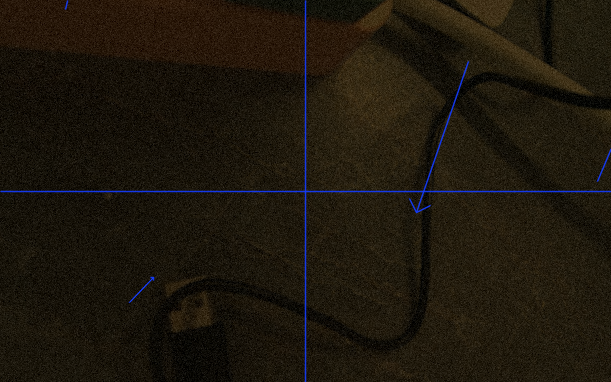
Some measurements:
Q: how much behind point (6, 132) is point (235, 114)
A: 0.023 m
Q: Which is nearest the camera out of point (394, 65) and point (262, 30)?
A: point (262, 30)
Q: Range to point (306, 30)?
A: 0.117 m
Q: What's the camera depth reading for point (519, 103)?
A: 0.179 m
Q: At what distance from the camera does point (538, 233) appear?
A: 0.175 m
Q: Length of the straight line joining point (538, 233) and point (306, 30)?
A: 0.117 m
